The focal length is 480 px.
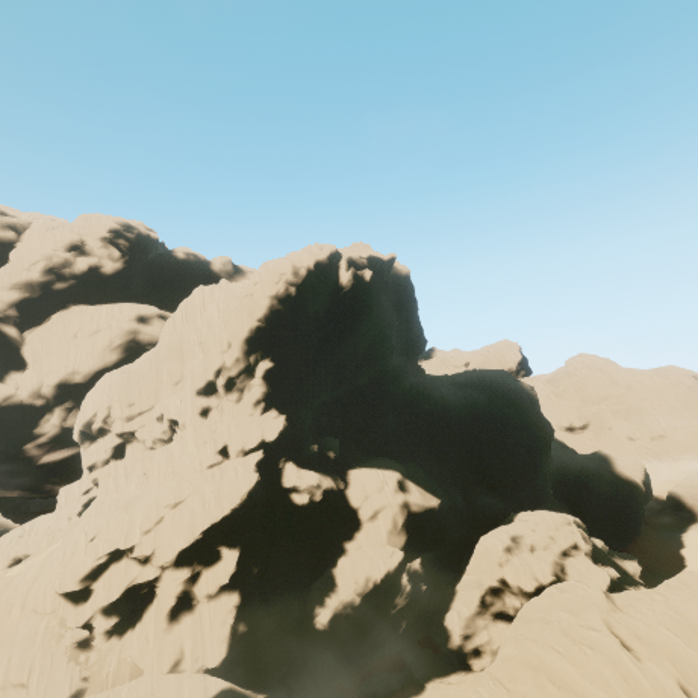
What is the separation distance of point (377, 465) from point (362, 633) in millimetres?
15746

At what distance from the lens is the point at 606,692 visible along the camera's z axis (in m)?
20.6

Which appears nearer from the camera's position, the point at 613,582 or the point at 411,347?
the point at 613,582

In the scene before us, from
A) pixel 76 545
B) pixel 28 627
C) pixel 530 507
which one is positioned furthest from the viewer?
pixel 530 507

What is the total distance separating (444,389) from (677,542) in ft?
124

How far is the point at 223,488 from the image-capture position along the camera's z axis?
43.1 m

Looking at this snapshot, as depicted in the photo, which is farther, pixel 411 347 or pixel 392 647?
pixel 411 347

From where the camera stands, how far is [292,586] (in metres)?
41.4

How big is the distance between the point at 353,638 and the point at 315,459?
1636 cm

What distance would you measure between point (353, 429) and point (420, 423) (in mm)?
9083

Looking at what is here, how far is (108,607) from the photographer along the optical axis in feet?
134

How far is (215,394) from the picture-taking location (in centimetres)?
5296

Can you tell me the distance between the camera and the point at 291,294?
51.6 meters

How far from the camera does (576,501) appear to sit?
66.1 m

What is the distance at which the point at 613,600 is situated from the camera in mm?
26660

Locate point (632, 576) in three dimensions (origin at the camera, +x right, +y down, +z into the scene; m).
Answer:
(31.26, 25.16, 49.38)

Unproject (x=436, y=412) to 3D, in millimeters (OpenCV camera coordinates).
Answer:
(11556, 8457, 61669)

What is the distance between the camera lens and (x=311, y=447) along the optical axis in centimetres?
4867

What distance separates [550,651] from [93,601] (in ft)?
120

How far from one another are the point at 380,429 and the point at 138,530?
2686 cm

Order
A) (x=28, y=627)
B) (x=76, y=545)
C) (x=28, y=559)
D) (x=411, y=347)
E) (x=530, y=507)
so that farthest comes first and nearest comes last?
(x=411, y=347) > (x=530, y=507) > (x=28, y=559) > (x=76, y=545) > (x=28, y=627)

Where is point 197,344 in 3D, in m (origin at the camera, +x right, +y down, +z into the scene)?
(-18.86, -0.27, 63.49)

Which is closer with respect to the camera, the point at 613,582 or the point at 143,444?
the point at 613,582
